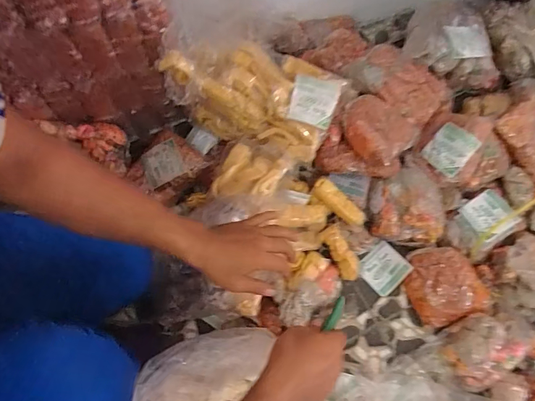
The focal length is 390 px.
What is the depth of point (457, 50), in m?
0.90
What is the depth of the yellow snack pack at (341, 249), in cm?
86.3
